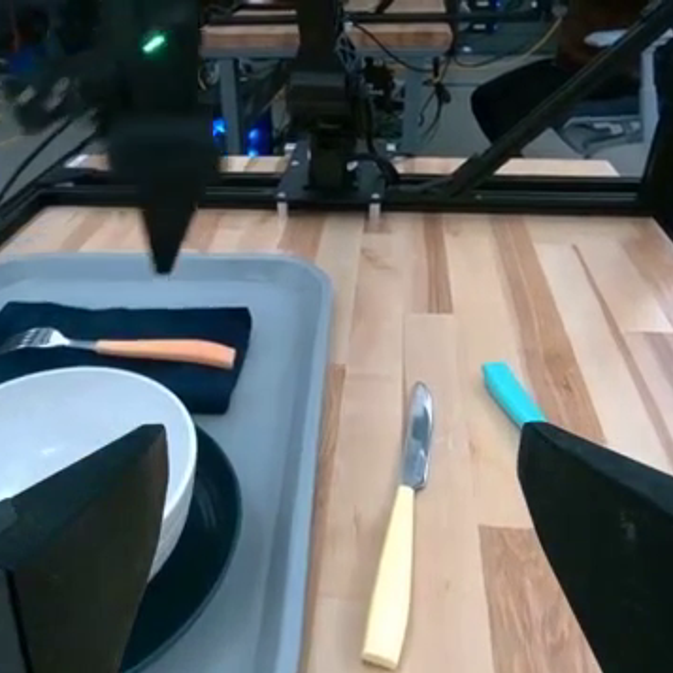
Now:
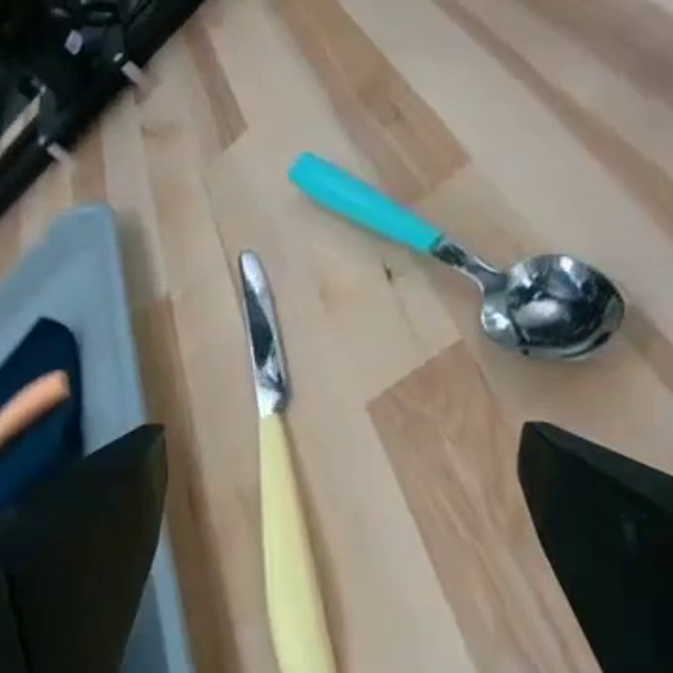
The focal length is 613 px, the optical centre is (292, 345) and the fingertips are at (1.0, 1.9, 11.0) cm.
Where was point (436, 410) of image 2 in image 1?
[527, 558]
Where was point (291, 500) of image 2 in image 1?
[409, 545]
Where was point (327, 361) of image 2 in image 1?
[459, 485]
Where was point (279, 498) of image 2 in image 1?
[403, 539]
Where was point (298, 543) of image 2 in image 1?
[406, 575]
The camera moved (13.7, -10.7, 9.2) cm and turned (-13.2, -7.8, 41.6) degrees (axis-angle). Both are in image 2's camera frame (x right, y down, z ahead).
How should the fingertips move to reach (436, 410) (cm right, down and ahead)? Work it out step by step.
Same point in image 1: (527, 558)
Lens distortion: small
Corrected for the turn = (527, 558) rotated by (13.2, 7.8, -41.6) degrees = (656, 183)
Parallax in y = 183 − 410 = -227 px
Pixels from centre = 183 − 345 = -162 px
Depth = (focal length × move down − pixels from centre × move ahead) / parallax = (613 × (-10.7) − (-162) × 9.2) / (-227) = (-6559.1 − (-1490.4)) / (-227) = -5068.7 / (-227) = 22.3 cm
Right of the camera = (x − centre x) × depth / focal length = (436 − 292) × 22.3 / 613 = 5.2 cm
Down from the camera = (y − centre y) × depth / focal length = (410 − 345) × 22.3 / 613 = 2.4 cm
From the fingertips = (right, down, depth) − fingertips = (5.2, 2.4, 22.3) − (1.0, 1.9, 11.0) = (4.2, 0.5, 11.3) cm
Between the fingers? no
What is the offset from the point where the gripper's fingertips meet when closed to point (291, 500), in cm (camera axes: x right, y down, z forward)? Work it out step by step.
Same point in image 1: (409, 545)
Lens distortion: small
Corrected for the turn = (409, 545) rotated by (13.2, 7.8, -41.6) degrees = (544, 257)
Parallax in x = 544 − 291 = 253 px
Pixels from centre = 544 − 292 = 252 px
Depth = (focal length × move right − pixels from centre × move ahead) / parallax = (613 × 13.7 − 252 × 9.2) / 253 = (8398.1 − 2318.4) / 253 = 6079.7 / 253 = 24.0 cm
Right of the camera = (x − centre x) × depth / focal length = (291 − 292) × 24.0 / 613 = 0.0 cm
Down from the camera = (y − centre y) × depth / focal length = (500 − 345) × 24.0 / 613 = 6.1 cm
From the fingertips = (right, down, depth) − fingertips = (0.0, 6.1, 24.0) − (1.0, 1.9, 11.0) = (-1.0, 4.2, 13.0) cm
Between the fingers? no
